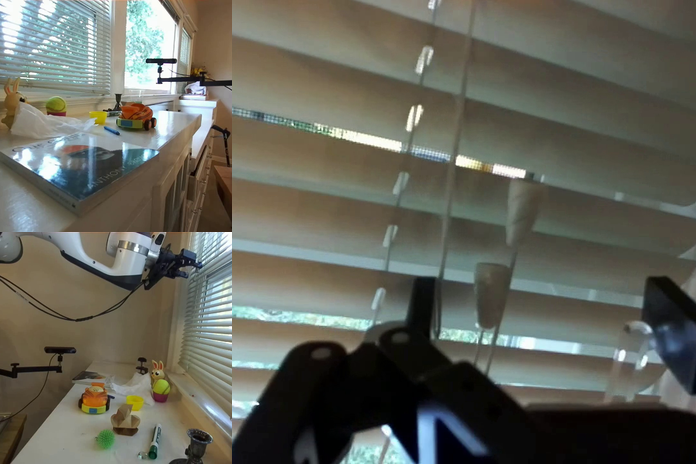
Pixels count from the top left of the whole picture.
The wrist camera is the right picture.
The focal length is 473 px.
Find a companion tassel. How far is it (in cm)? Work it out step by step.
Location: (524, 209)
Opposite edges: (521, 242), (528, 180)
Size in the image = sqrt((528 - 521)^2 + (242 - 180)^2) = 62 px
Actual size: about 2.2 cm
Distance from the camera = focal length * actual size / size in the image = 473 * 2.2 / 62 = 16.8 cm
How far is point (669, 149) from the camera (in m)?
0.177
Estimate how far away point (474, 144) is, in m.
0.159
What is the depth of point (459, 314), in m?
0.169
